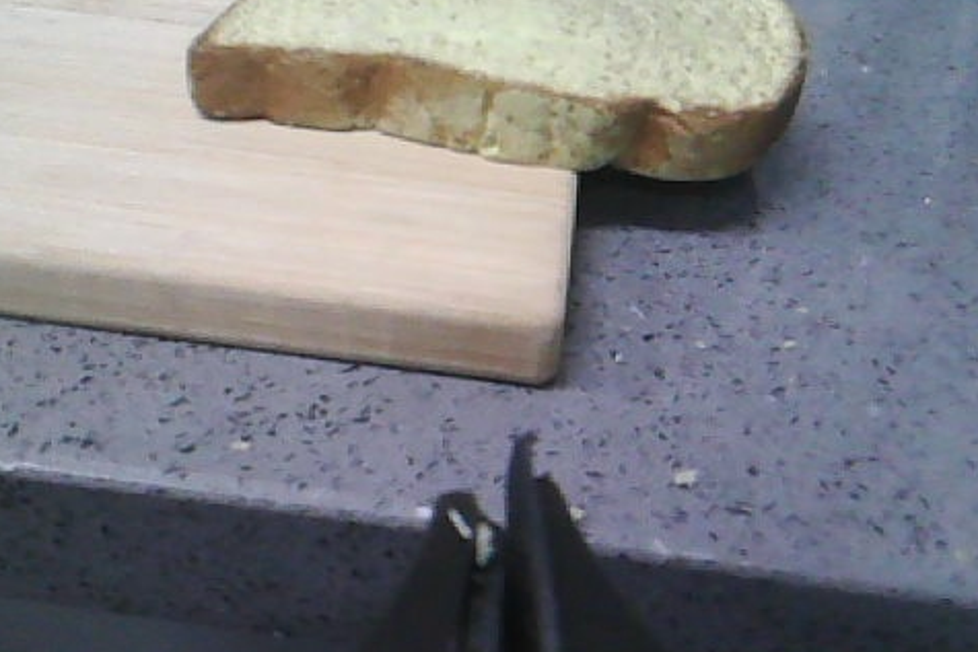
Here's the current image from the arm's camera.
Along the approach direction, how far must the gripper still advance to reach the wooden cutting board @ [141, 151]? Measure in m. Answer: That'd be 0.128 metres.
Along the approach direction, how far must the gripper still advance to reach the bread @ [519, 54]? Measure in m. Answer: That'd be 0.151 metres.
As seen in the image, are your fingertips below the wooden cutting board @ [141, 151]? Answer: Yes.
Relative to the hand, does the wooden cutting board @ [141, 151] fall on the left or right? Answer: Left, that's it.
